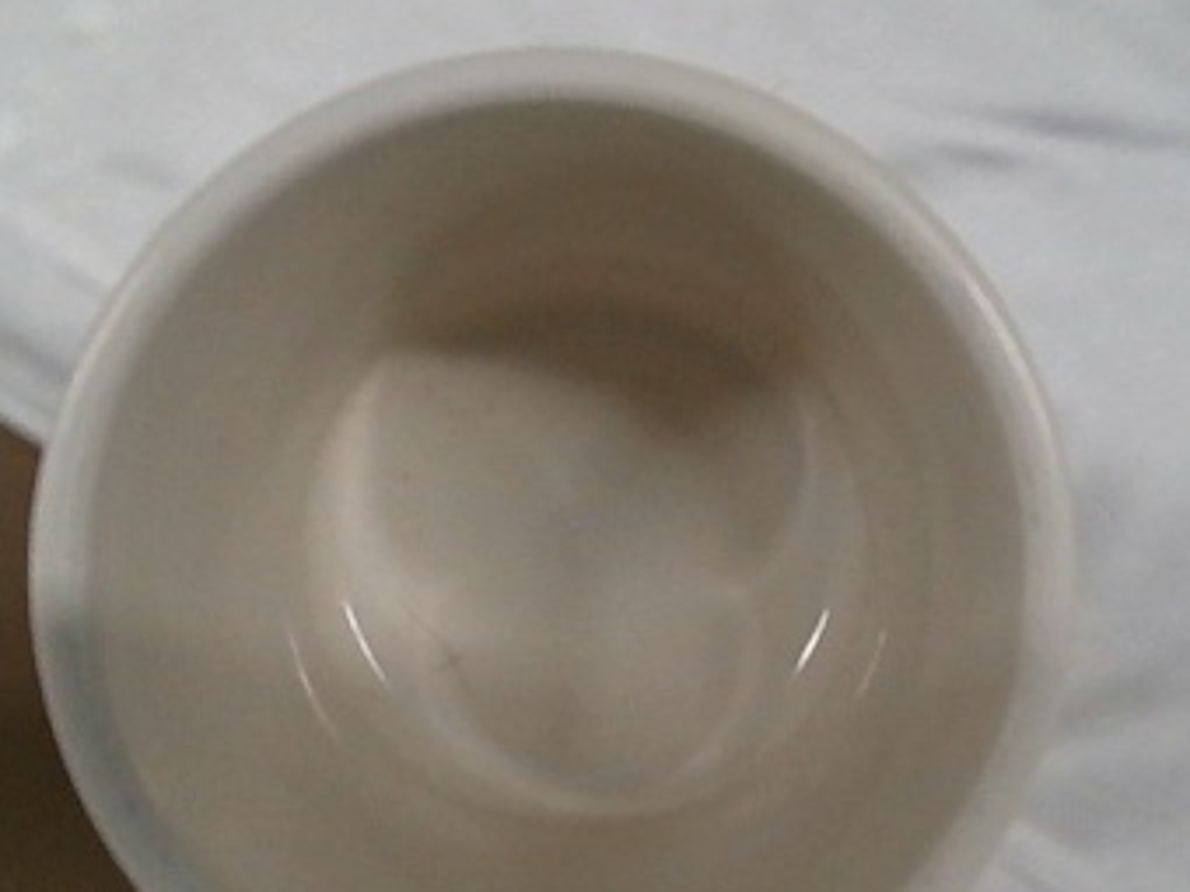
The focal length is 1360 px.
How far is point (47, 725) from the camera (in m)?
0.332
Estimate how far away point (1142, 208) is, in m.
0.328
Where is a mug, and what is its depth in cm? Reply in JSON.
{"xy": [572, 561], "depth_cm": 19.4}
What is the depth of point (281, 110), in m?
0.333
